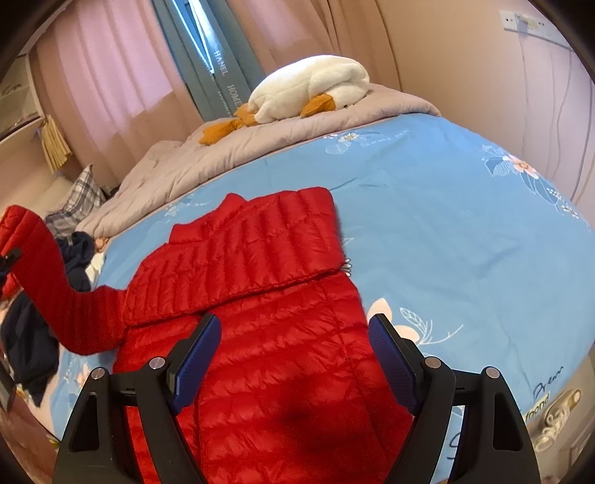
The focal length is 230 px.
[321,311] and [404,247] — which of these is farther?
[404,247]

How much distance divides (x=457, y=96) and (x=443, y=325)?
1.175m

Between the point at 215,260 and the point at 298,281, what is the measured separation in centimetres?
14.3

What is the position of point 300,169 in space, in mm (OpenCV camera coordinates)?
(9, -209, 532)

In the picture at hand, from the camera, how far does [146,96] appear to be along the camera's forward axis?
0.950 metres

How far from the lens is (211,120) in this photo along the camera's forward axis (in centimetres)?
117.4

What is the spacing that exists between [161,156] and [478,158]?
1.498 m

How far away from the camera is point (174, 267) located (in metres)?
0.355

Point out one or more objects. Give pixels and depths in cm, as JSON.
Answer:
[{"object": "bed", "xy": [446, 209], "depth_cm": 29.9}, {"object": "red jacket", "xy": [260, 283], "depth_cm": 27.1}]

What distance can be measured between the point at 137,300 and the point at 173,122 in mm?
1329

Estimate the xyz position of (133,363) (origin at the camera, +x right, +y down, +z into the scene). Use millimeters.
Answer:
(-251, 165, 258)

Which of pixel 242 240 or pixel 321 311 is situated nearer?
pixel 321 311

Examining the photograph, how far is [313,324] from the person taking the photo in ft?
0.753

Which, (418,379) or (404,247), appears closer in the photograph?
(418,379)

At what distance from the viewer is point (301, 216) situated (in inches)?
12.41

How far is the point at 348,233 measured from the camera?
0.331 meters

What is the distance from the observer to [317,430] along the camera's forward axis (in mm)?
155

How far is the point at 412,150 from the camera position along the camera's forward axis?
444 millimetres
